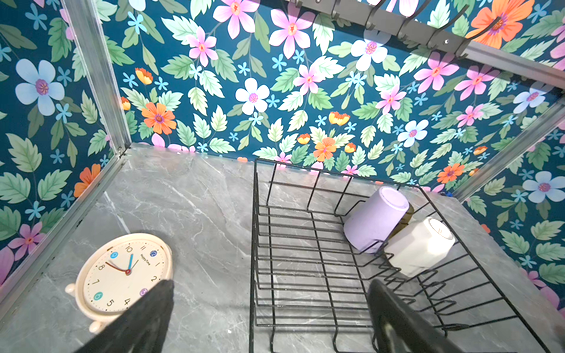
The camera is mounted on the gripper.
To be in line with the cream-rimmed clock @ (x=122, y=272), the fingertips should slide 23.1 cm left.
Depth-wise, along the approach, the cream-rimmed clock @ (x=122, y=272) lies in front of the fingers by 15.7 cm.
